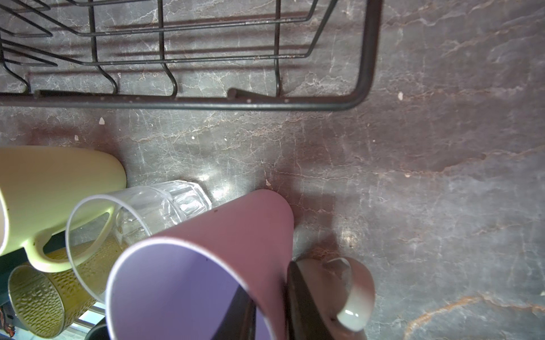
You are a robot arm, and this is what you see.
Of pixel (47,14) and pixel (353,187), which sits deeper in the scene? pixel (47,14)
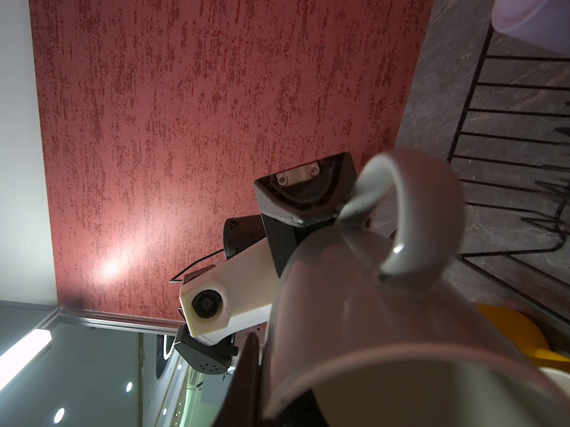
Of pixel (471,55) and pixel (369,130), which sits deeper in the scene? pixel (369,130)
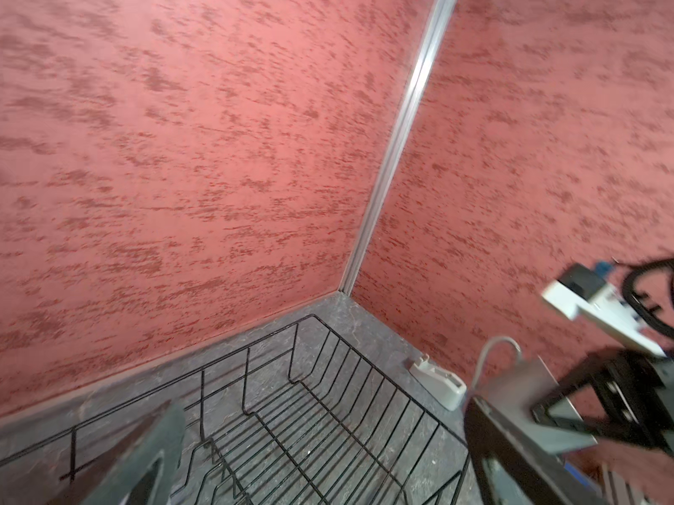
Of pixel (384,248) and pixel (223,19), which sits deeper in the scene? pixel (384,248)
